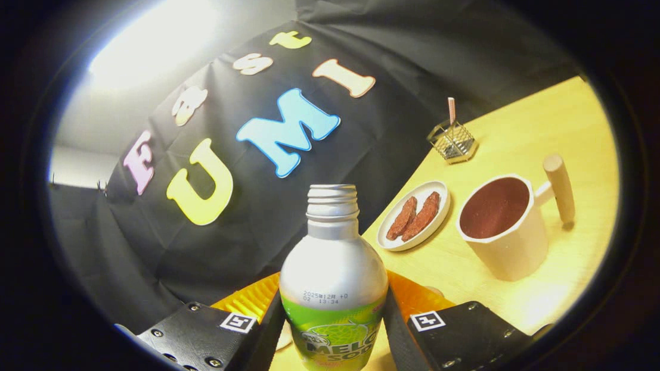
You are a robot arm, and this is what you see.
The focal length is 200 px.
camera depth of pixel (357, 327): 3.1 in.
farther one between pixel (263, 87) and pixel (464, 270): Pixel (263, 87).
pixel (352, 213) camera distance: 3.8 in.
